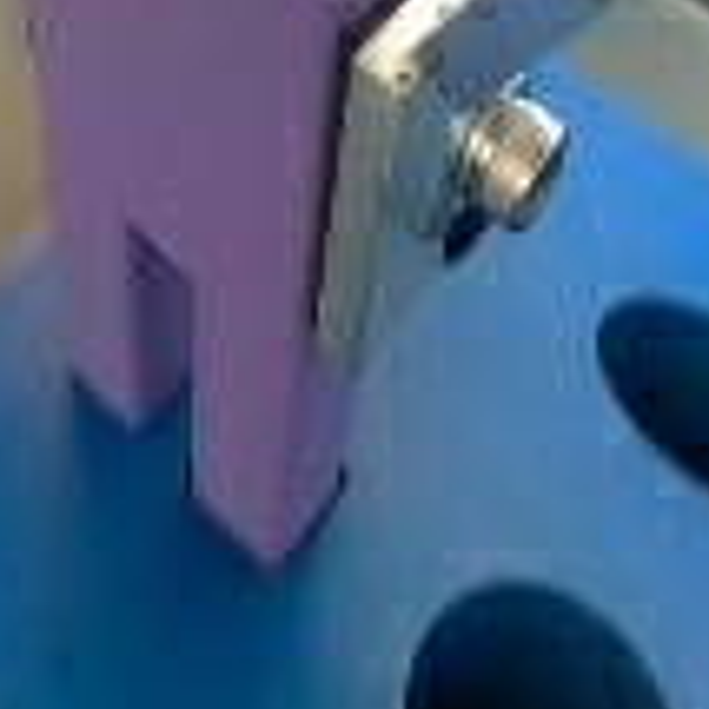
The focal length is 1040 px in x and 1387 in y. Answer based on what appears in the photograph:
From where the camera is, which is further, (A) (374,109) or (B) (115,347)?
(B) (115,347)

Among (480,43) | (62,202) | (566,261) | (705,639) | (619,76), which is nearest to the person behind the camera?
(480,43)

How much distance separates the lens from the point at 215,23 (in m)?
0.118

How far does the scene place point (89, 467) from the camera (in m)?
0.183

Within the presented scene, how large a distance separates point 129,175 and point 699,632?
11.1 centimetres

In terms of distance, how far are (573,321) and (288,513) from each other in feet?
0.238

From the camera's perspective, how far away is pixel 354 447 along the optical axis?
192mm

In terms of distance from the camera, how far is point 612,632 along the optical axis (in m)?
0.183

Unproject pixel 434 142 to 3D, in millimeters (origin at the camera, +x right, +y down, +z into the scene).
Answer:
(8, -17, 111)

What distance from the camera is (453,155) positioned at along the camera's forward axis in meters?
0.113

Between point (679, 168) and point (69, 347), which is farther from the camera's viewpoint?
point (679, 168)

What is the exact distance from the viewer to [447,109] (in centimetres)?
10.9

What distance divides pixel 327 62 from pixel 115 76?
0.127ft

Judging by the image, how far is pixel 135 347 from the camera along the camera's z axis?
0.173 meters

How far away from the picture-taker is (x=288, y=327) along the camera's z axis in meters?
0.138

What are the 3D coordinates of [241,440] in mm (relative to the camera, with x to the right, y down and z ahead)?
(-18, 10, 161)

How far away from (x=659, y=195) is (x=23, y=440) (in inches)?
5.45

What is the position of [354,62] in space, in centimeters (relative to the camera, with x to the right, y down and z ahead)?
(0.0, -2.3, 10.8)

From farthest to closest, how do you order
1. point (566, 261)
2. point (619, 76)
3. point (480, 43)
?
point (619, 76), point (566, 261), point (480, 43)

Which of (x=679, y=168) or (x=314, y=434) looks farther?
(x=679, y=168)

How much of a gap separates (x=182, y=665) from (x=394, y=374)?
0.198ft

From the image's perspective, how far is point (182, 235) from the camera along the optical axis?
0.470ft
